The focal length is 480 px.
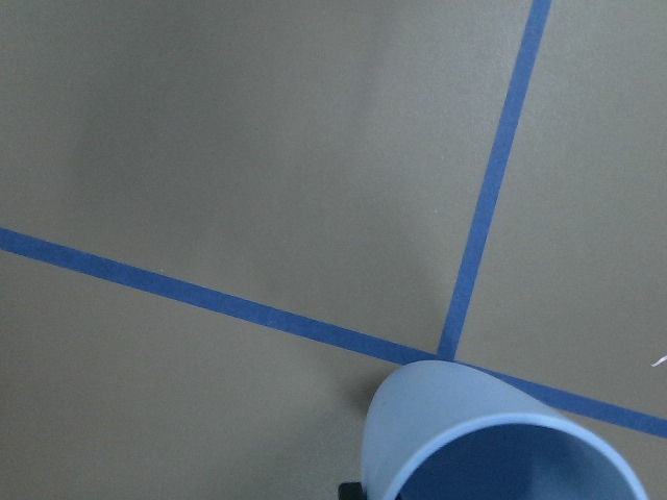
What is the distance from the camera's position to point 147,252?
0.744 ft

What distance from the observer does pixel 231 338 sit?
231 mm

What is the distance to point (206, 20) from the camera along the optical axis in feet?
0.748

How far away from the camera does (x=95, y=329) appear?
0.738 ft

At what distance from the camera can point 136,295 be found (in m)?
0.227

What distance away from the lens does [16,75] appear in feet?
0.722

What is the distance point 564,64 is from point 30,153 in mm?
262

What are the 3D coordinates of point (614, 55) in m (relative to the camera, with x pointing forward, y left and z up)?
(0.248, -0.144, 0.101)

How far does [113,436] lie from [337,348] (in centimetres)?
11.2

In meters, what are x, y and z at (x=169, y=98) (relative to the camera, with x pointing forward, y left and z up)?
(0.227, 0.077, 0.072)

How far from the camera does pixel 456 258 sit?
241 mm

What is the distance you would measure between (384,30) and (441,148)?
6.4cm

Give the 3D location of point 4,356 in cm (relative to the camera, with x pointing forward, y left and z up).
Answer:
(22.1, 15.1, -4.8)

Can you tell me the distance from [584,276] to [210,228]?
18.9 cm

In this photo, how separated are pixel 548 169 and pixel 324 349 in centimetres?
14.5

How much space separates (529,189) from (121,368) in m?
0.217

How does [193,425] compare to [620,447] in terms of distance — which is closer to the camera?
[193,425]

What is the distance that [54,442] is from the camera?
224 mm

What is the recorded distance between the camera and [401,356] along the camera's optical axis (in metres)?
0.239

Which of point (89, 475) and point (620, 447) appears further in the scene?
point (620, 447)
